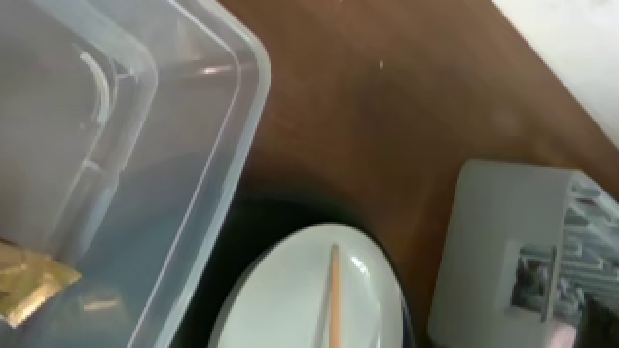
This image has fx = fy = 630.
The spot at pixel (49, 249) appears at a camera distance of 0.322 m.
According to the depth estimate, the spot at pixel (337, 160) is 0.487 m from the camera.
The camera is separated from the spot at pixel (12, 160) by 0.307 m.
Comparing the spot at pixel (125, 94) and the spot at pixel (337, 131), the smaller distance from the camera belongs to the spot at pixel (125, 94).
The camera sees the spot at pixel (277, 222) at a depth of 0.440 m.
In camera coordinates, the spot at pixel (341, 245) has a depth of 0.473 m.
